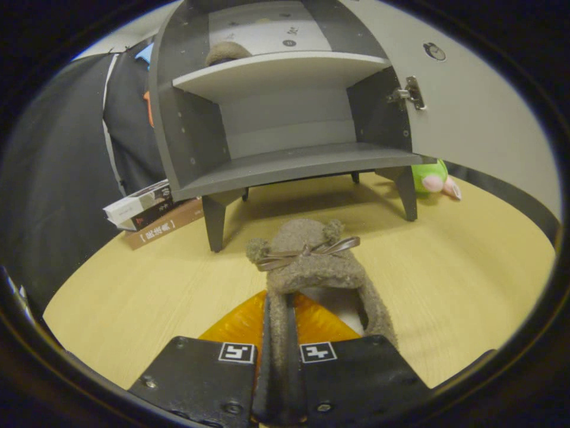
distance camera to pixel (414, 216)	25.9 centimeters.
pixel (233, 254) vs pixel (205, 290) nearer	Pixel (205, 290).
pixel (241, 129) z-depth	45.8 centimeters.
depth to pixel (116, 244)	38.9 centimeters.
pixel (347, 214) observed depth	33.3 centimeters.
